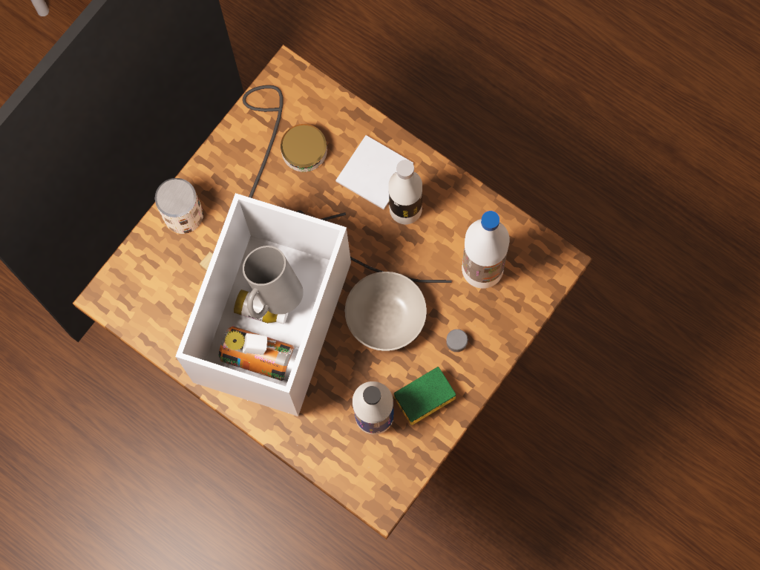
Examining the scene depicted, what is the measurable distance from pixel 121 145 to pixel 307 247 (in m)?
0.49

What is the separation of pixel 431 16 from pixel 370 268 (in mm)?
1118

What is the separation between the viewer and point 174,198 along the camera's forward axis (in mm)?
2854

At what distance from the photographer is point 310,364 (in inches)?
110.50

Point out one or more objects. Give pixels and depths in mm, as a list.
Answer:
- bottle (373, 407): 2693 mm
- can (303, 148): 2953 mm

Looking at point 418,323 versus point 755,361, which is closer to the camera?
point 418,323

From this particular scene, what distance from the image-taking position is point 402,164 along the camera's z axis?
273.4cm

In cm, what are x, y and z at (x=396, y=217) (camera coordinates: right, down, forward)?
(3.0, -12.4, 292.1)

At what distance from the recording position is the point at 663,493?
3.54 meters

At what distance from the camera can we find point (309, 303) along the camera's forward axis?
2.91 m

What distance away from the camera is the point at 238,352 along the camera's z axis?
2.82 metres

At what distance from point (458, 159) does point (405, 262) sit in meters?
0.87

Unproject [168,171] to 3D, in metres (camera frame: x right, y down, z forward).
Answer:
(-0.458, -0.247, 3.470)

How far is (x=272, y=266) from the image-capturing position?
2844 mm

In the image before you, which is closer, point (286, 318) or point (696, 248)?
point (286, 318)

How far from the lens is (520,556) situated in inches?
138.29

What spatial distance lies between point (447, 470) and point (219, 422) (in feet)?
1.72

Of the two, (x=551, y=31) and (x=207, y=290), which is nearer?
(x=207, y=290)
